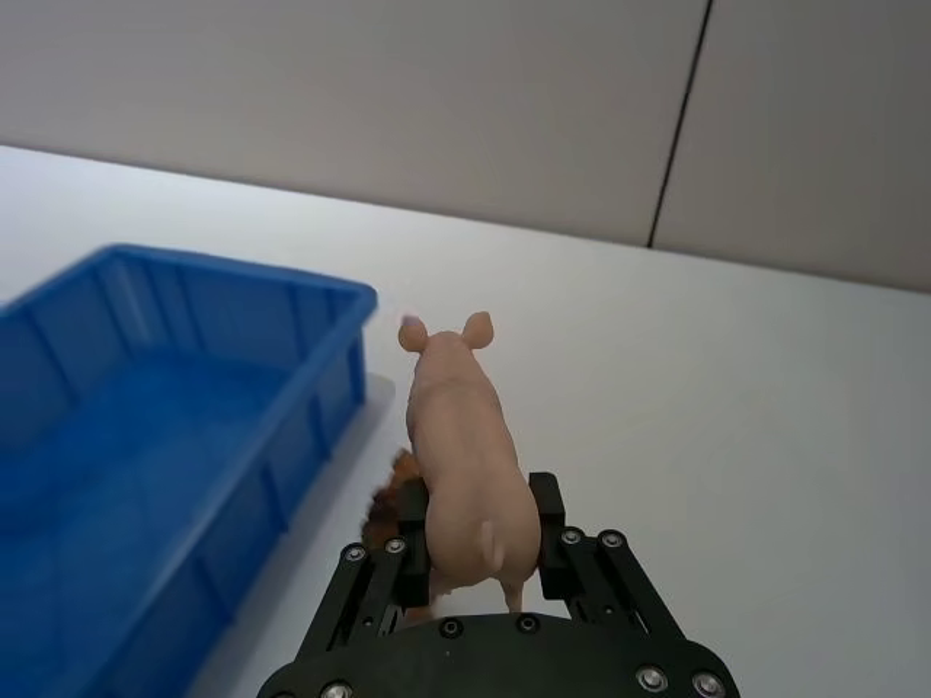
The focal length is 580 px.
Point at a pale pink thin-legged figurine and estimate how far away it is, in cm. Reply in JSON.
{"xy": [483, 519], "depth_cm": 15.0}
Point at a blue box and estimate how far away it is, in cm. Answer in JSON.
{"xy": [182, 388], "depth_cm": 34.8}
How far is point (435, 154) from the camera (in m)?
0.538
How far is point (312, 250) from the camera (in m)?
0.496
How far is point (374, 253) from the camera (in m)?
0.495
